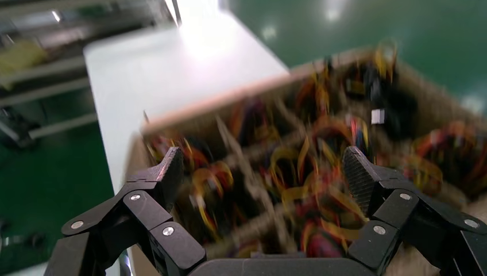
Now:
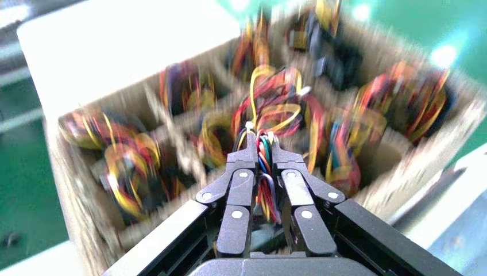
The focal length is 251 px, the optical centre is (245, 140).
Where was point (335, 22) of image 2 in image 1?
[391, 73]
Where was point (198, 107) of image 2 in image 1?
[263, 140]
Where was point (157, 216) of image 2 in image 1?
[230, 238]
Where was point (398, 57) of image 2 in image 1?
[454, 113]
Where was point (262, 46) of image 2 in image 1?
[323, 92]
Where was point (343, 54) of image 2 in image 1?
[396, 105]
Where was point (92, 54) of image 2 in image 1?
[148, 77]
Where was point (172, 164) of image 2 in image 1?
[236, 190]
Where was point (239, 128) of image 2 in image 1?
[303, 166]
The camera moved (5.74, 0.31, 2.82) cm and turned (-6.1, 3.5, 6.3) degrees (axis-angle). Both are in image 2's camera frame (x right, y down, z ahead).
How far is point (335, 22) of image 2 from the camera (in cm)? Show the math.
Same point in image 1: (391, 73)
Lens distortion: small
Corrected for the turn = (391, 73) rotated by (6.1, -3.5, -6.3) degrees = (367, 31)
Parallax in x = 367 - 335 = 32 px
Pixels from centre = 367 - 245 = 122 px
Depth = (focal length * move right - pixels from centre * move ahead) / parallax = (251 * 5.74 - 122 * 2.82) / 32 = (1440.74 - 344.04) / 32 = 1096.7 / 32 = 34.3 cm
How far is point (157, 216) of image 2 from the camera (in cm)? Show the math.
Same point in image 1: (230, 238)
Lens distortion: small
Corrected for the turn = (230, 238) rotated by (6.1, -3.5, -6.3) degrees = (224, 211)
Parallax in x = 224 - 157 = 67 px
Pixels from centre = 224 - 245 = -21 px
Depth = (focal length * move right - pixels from centre * move ahead) / parallax = (251 * 5.74 - (-21) * 2.82) / 67 = (1440.74 - (-59.22)) / 67 = 1499.96 / 67 = 22.4 cm
